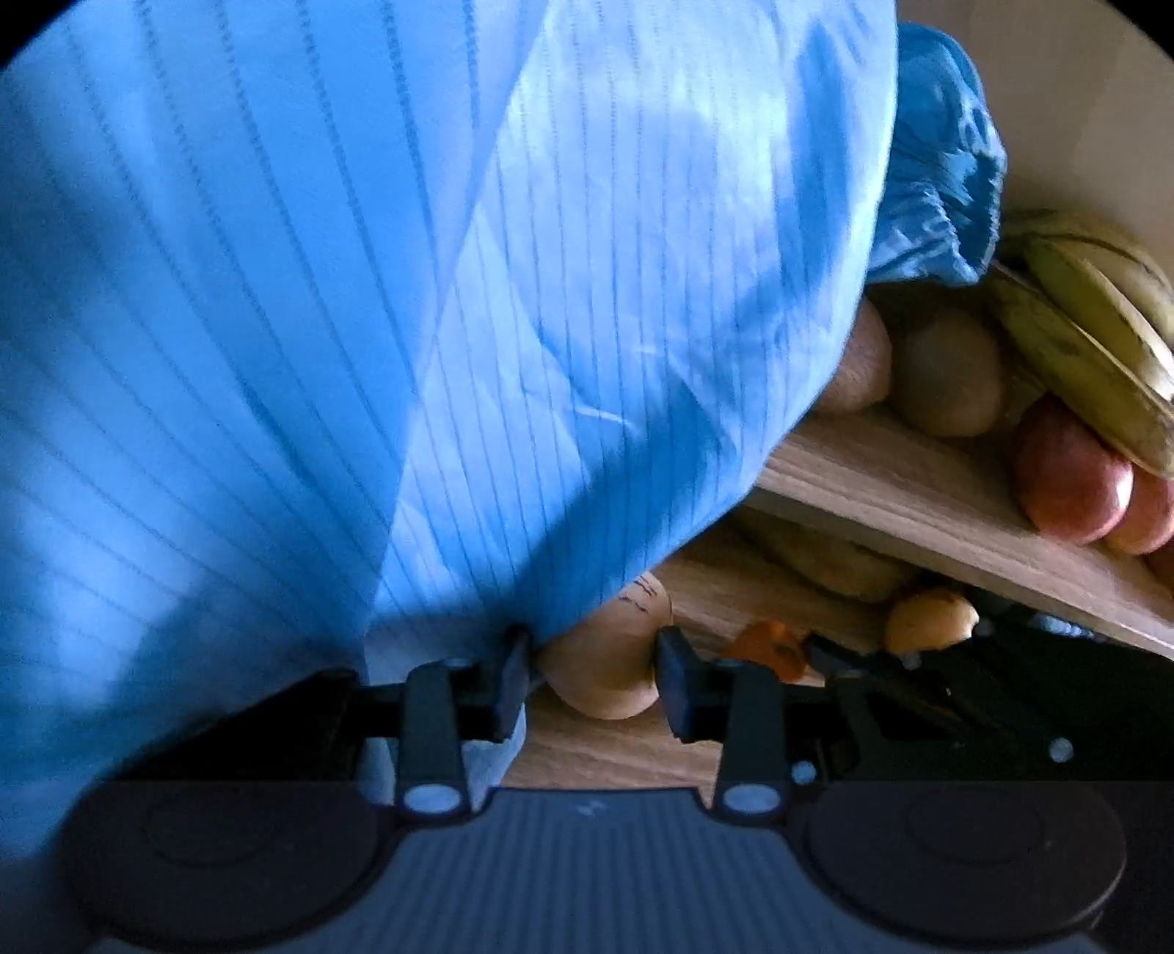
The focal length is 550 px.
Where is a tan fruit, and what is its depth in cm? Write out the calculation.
Pixel: (596, 667)
Edges: (563, 700), (672, 621)
Span in pixels = √((672 − 563)² + (700 − 621)²) = 135 px
Physical span ≈ 3.4 cm
Distance from the camera = focal length × physical span / span in pixels = 550 × 3.4 / 135 = 13.9 cm
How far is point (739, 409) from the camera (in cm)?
10.8
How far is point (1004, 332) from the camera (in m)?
0.157
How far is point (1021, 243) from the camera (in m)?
0.151
